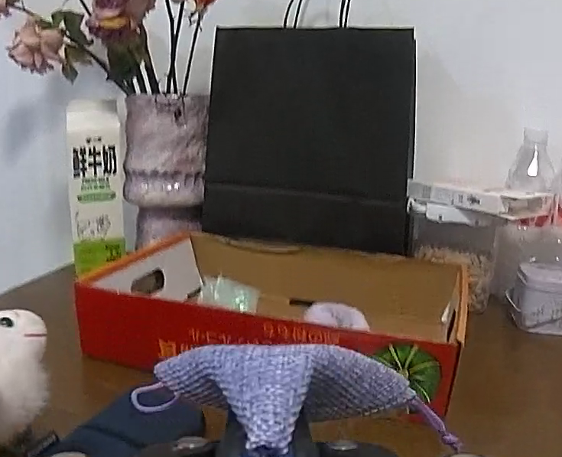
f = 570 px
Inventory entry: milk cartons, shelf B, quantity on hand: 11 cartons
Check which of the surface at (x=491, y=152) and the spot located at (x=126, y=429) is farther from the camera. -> surface at (x=491, y=152)
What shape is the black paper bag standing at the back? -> The black paper bag is rectangular.
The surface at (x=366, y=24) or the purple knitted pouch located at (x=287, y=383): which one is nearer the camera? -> purple knitted pouch located at (x=287, y=383)
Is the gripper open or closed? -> Closed on a knitted item
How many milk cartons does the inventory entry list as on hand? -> The entry lists 11 cartons on hand.
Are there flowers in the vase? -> Yes, there are flowers in the vase.
